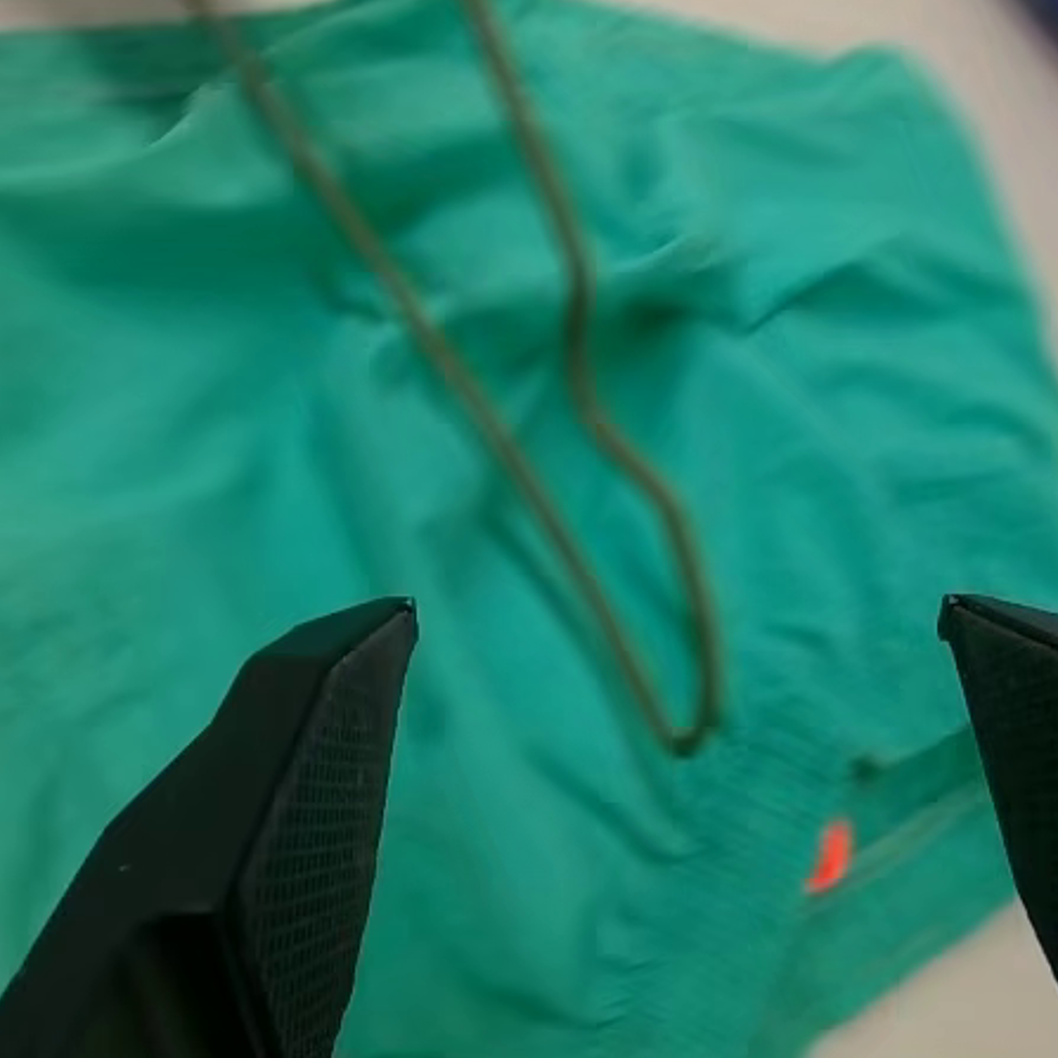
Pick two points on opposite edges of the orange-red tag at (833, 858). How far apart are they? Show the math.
Actual span ≈ 1.7 cm
Edge pixels: (823, 892), (845, 822)
Span in the image = √((845 − 823)² + (892 − 822)²) = 73 px
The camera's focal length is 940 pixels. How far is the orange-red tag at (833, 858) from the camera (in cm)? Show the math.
Distance = focal length × actual span ÷ span in the image = 940 × 1.7 ÷ 73 = 21.9 cm
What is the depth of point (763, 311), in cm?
29.6
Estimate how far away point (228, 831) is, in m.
0.063
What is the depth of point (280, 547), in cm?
20.6
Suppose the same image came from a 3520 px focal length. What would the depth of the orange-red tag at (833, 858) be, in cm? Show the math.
Distance = focal length × actual span ÷ span in the image = 3520 × 1.7 ÷ 73 = 82.0 cm
